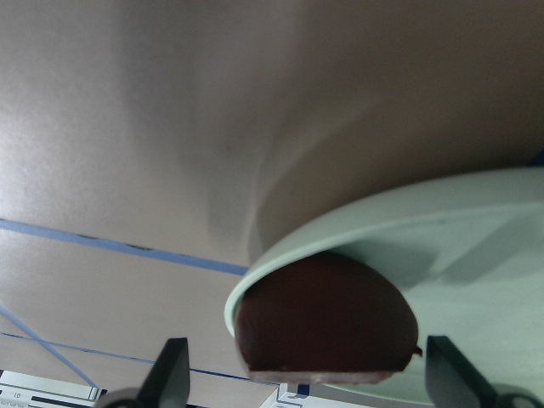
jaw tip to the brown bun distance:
4.2 centimetres
